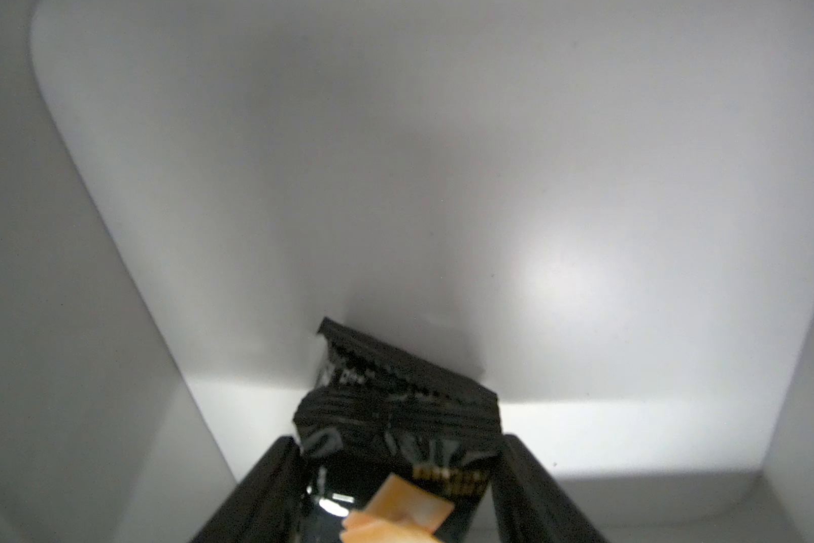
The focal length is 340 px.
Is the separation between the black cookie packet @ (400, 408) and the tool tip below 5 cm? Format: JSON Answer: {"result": true}
